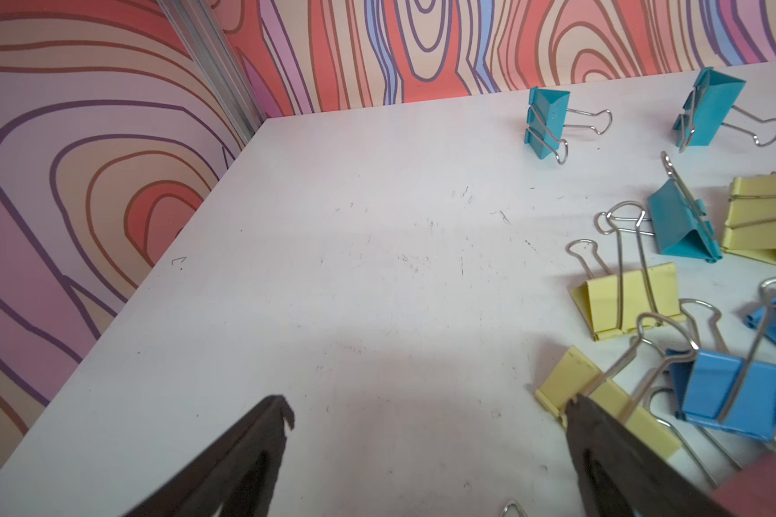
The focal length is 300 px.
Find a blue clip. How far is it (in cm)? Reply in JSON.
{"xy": [685, 235], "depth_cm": 19.6}
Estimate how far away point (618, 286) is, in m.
0.168
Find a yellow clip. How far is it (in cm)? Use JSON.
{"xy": [768, 198], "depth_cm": 18.6}
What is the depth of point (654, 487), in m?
0.061
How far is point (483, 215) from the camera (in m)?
0.246
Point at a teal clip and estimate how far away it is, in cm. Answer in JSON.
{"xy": [708, 103], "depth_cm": 23.8}
